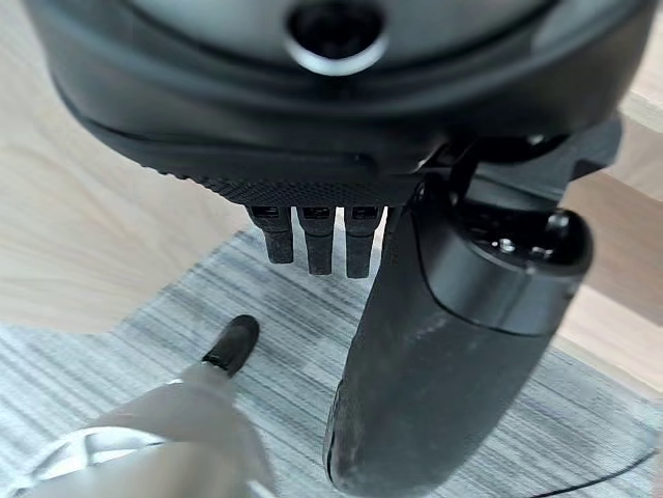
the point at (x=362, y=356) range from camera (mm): 81
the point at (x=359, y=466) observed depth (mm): 95
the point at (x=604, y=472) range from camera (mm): 558
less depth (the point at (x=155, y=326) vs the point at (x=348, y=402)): point at (x=348, y=402)
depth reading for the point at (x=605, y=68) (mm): 43
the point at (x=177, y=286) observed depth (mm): 600
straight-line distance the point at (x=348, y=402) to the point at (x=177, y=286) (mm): 604
